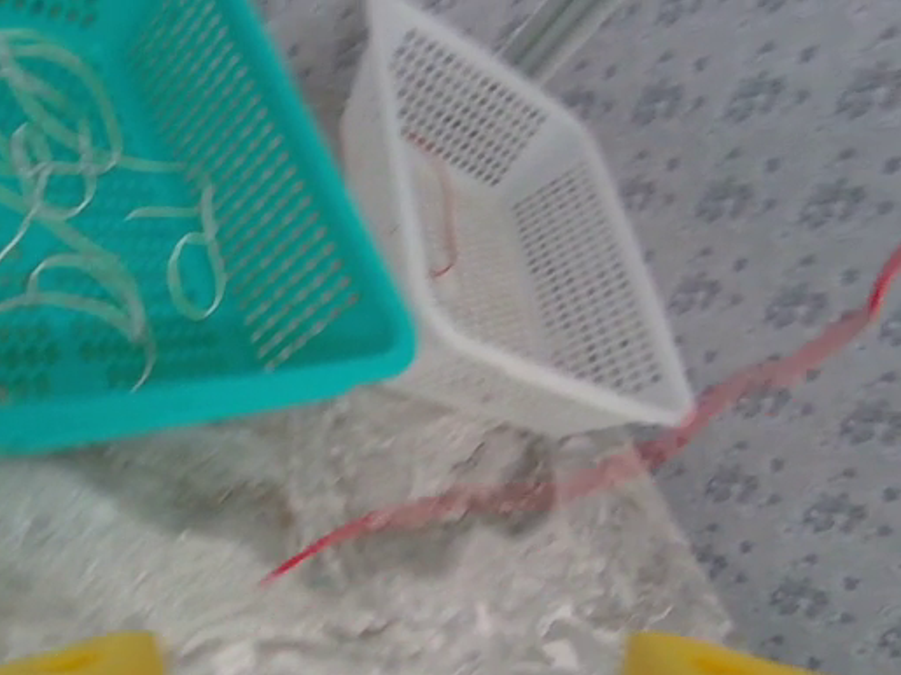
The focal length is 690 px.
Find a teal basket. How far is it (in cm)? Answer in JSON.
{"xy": [308, 324], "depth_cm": 38.5}
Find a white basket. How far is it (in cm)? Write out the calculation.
Location: (544, 338)
Edge pixels: (464, 39), (552, 433)
Apparent size = √((552 − 464)² + (433 − 39)²) = 404 px
Actual size ≈ 34.1 cm
Distance = focal length × actual size / apparent size = 690 × 34.1 / 404 = 58.2 cm
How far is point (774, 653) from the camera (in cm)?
64.3
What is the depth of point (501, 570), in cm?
45.9
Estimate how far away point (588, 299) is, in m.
0.59
